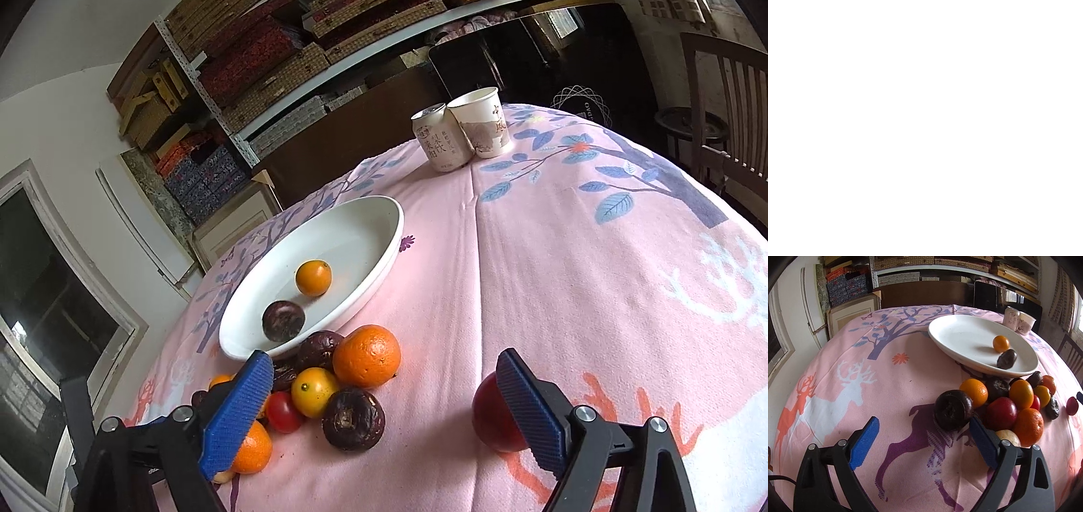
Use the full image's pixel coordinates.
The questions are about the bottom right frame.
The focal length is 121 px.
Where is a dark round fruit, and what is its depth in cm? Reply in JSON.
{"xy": [953, 410], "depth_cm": 11.7}
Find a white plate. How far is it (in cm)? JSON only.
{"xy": [945, 335], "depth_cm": 25.5}
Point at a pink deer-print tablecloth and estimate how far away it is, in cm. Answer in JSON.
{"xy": [885, 384], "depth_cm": 17.5}
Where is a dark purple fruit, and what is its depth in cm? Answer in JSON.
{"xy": [1006, 359], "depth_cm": 15.8}
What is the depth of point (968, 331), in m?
0.279
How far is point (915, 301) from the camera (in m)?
0.906
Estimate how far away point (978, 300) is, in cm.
81.2
